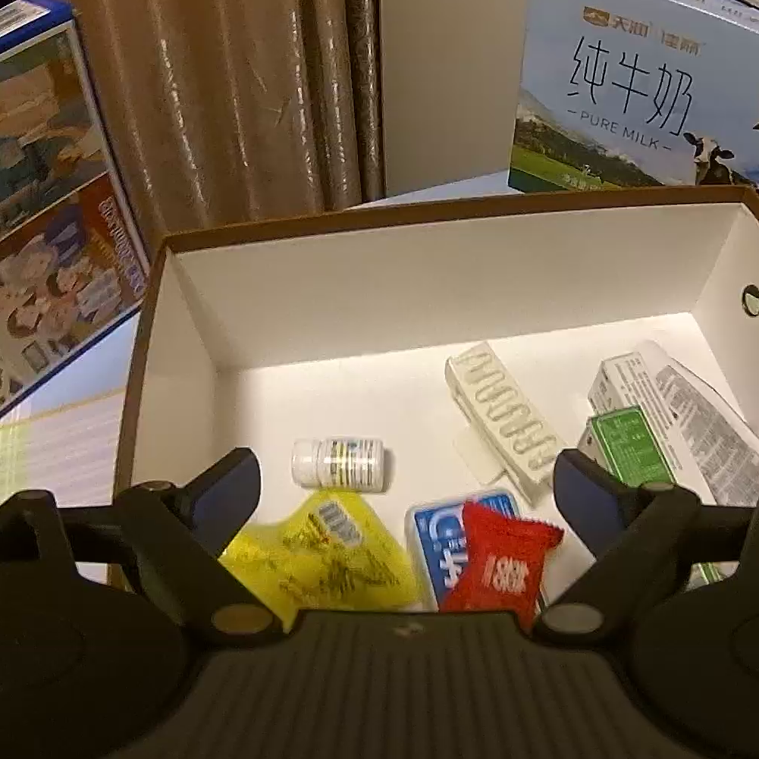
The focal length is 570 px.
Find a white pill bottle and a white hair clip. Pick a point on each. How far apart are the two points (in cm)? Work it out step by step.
White pill bottle: pixel (338, 462), depth ≈ 28.7 cm
White hair clip: pixel (502, 419), depth ≈ 28.4 cm
Offset in the image plane ≈ 8.7 cm
Depth offset = 28.7 − 28.4 = 0.3 cm
Straight-line distance = √(offset in the image plane² + depth offset²) = √(8.7² + 0.3²) = 8.7 cm
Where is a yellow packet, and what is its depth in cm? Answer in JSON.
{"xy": [320, 556], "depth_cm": 24.2}
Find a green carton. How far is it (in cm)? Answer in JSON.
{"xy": [628, 446], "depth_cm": 25.6}
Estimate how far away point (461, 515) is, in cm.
24.7
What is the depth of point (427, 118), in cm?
106.6
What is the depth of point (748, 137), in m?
0.323
